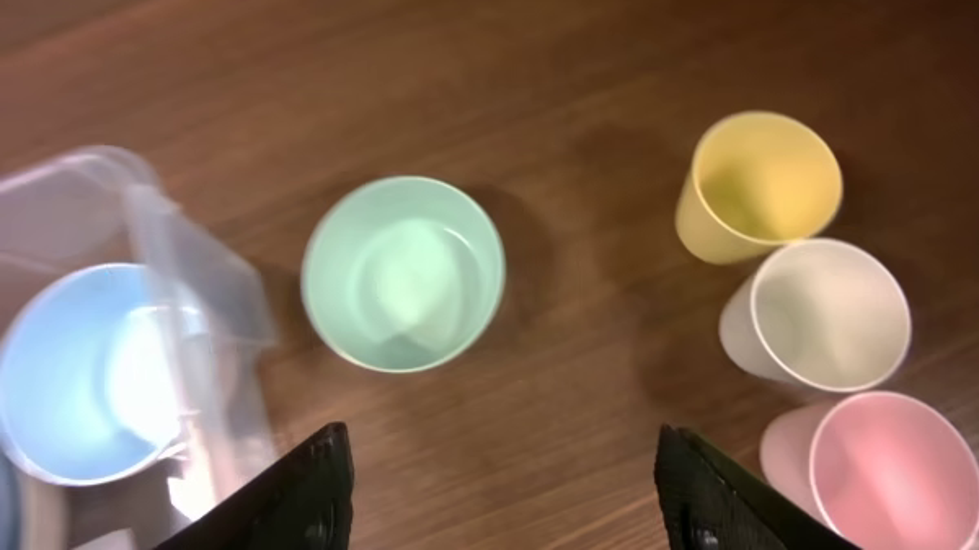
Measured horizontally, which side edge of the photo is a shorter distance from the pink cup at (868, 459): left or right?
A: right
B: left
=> A
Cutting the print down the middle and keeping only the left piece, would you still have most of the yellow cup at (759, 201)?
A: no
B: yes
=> A
